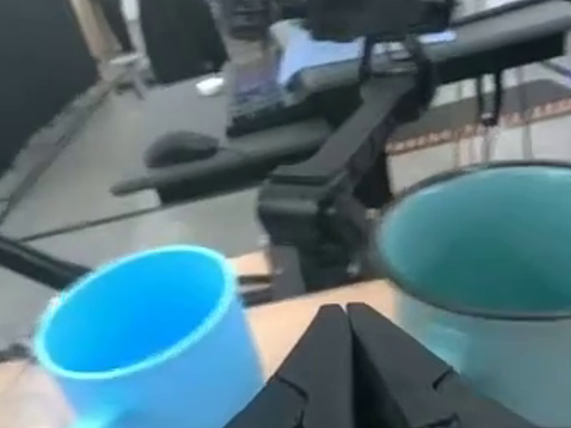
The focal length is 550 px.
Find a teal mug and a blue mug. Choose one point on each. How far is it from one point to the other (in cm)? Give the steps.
Teal mug: at (522, 289), depth: about 26.3 cm
Blue mug: at (147, 338), depth: about 27.1 cm
Difference in the image plane: about 18.3 cm
Depth difference = 27.1 - 26.3 = 0.8 cm
Straight-line distance = sqrt(difference in the image plane^2 + depth difference^2) = sqrt(18.3^2 + 0.8^2) = 18.3 cm
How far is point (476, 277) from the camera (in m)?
0.265
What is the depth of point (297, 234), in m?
0.521
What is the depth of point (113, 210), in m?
2.805
